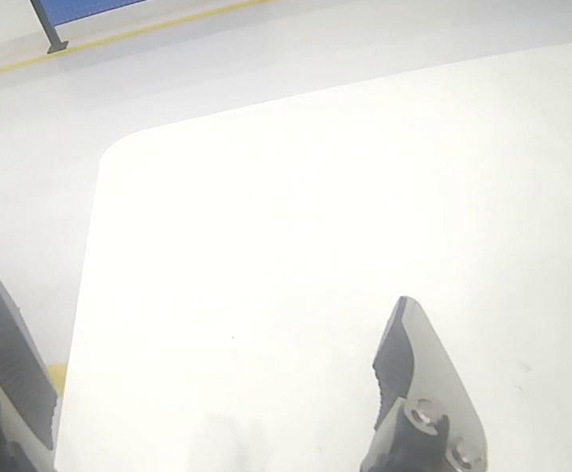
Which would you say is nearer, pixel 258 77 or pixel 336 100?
pixel 336 100

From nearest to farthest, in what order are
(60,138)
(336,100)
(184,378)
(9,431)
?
(9,431) → (184,378) → (336,100) → (60,138)

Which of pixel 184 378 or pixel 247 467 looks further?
pixel 184 378

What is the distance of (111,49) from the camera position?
2467 mm

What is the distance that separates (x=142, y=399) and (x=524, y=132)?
41.1 centimetres

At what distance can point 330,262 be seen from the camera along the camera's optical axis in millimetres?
313

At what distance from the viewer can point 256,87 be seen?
1966 millimetres

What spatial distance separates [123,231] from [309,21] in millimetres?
2400

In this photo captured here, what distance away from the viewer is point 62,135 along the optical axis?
183.5 centimetres

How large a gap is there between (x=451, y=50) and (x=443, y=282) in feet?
6.766

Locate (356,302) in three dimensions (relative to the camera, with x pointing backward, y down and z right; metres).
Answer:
(-0.287, 0.048, 0.050)

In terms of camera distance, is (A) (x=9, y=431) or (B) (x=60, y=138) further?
(B) (x=60, y=138)

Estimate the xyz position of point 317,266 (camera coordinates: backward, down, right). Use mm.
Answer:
(-312, 24, 25)

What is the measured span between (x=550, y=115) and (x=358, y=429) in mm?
364

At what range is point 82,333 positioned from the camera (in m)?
0.278

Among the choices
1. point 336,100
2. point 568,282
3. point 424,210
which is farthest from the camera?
point 336,100

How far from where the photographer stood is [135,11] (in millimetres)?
2609

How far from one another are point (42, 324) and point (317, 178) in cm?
114.1

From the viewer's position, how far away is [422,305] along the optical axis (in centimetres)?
28.2

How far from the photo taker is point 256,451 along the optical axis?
21.6 centimetres

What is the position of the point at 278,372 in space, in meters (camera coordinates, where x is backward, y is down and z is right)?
(-0.252, 0.091, -0.004)

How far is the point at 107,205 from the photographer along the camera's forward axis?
0.382 m

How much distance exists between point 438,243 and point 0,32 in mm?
3265
